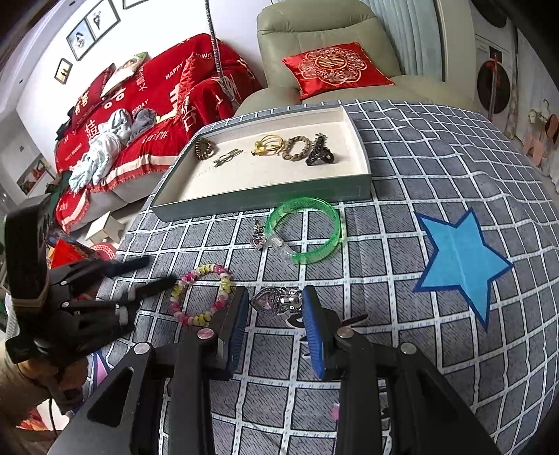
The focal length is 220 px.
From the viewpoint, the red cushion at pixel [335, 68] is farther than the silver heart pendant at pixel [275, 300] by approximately 488 millimetres.
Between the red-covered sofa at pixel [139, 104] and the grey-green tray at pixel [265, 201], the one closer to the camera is the grey-green tray.
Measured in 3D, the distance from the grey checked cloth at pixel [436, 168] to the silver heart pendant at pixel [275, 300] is 263 millimetres.
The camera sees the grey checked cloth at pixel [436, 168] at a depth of 214 millimetres.
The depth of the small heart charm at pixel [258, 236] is 225 millimetres.
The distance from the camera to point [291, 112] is 333 millimetres.
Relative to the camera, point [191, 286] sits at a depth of 213 millimetres.
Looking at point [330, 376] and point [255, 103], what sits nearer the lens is point [330, 376].
